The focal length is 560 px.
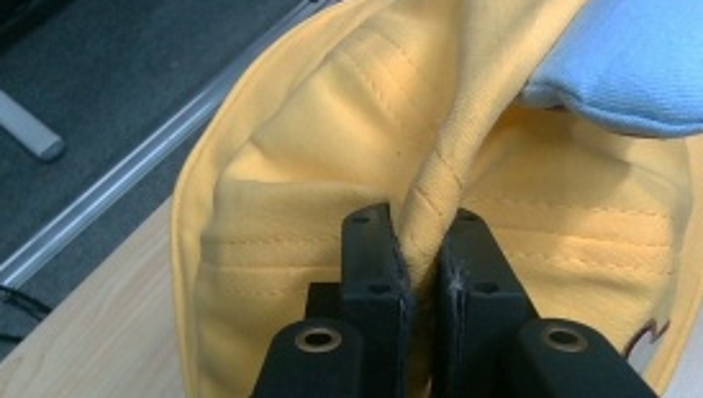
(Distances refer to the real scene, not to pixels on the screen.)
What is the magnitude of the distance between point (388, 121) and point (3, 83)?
1772 mm

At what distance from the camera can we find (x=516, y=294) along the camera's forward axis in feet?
0.257

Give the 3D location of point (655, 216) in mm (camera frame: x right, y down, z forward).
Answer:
(69, 4, 126)

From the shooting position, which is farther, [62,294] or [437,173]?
[62,294]

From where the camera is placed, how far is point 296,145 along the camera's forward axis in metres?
0.144

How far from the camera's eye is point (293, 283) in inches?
5.05

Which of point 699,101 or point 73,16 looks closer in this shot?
point 699,101

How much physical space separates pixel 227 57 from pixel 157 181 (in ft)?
1.361

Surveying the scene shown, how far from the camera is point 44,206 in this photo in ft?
4.354

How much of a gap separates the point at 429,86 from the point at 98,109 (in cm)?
152.4

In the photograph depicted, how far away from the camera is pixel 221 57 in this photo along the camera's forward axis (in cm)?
154.0

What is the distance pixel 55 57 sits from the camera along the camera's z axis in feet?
5.315

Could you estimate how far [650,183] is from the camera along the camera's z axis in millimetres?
128

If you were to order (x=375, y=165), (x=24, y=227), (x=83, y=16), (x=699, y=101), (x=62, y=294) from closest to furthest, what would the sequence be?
1. (x=699, y=101)
2. (x=375, y=165)
3. (x=62, y=294)
4. (x=24, y=227)
5. (x=83, y=16)

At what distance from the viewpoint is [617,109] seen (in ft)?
0.316

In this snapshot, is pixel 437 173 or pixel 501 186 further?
pixel 501 186

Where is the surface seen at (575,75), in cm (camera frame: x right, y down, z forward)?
(3.9, -2.1, 9.8)

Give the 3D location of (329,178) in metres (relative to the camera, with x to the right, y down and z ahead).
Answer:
(-0.005, -0.005, 0.138)

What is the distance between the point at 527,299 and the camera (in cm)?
7.8

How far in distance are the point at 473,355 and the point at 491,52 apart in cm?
5.9

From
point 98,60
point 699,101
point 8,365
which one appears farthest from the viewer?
point 98,60

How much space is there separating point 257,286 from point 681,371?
37.6 centimetres
